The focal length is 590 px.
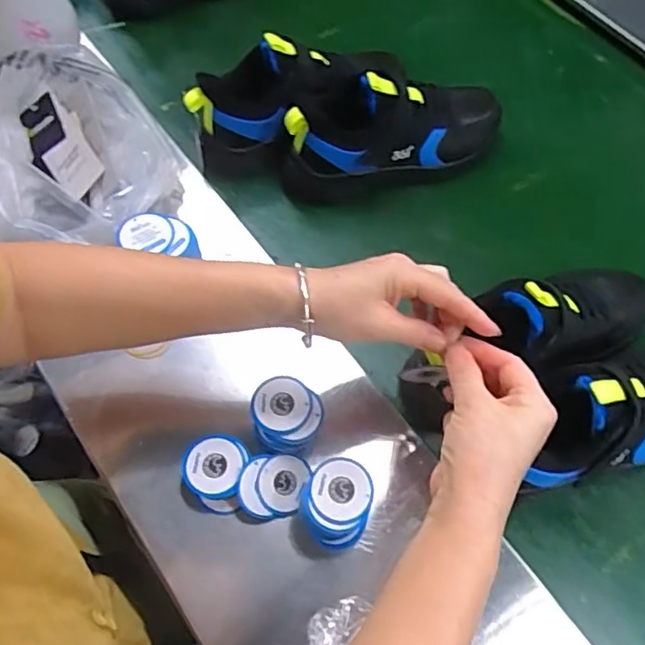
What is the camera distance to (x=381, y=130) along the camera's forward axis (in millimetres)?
595

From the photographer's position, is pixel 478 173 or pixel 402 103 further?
pixel 478 173

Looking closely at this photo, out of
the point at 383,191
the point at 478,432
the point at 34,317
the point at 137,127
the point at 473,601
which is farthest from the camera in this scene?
the point at 383,191

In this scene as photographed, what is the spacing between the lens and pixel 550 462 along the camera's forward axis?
451 millimetres

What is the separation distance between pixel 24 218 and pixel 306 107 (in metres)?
0.277

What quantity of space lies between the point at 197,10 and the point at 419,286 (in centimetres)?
55.9

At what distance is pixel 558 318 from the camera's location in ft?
1.580

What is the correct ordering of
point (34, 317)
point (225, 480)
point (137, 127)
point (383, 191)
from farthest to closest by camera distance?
point (383, 191), point (137, 127), point (225, 480), point (34, 317)

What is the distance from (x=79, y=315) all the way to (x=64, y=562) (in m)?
0.156

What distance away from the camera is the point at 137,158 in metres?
0.548

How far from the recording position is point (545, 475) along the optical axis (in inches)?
18.22

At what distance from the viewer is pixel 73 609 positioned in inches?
13.42

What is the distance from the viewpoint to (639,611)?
0.486 metres

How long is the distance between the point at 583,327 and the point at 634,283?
0.308ft

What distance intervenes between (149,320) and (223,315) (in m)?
0.051

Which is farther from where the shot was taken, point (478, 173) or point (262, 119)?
point (478, 173)

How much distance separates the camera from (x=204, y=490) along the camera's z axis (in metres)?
0.463

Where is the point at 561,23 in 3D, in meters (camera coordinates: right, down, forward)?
(0.323, -0.405, 0.791)

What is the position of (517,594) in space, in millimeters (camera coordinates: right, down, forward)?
(154, 215, 463)

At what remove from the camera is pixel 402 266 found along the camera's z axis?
15.72 inches

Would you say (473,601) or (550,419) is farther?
(550,419)

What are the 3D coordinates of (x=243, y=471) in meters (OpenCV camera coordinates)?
(-0.063, 0.120, 0.471)

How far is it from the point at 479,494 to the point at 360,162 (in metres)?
0.379
